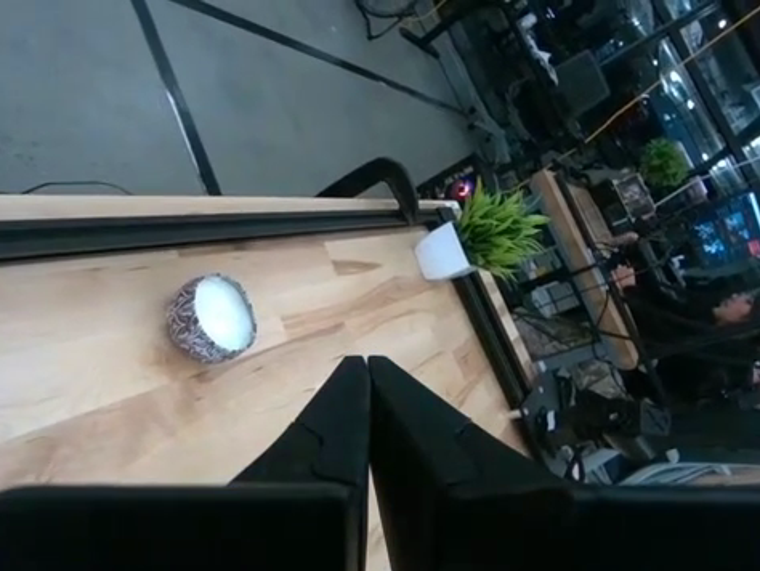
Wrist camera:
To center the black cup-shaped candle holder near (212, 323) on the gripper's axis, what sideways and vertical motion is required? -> Left 9 centimeters; down 9 centimeters
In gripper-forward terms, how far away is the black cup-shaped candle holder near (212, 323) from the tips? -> Approx. 23 centimeters
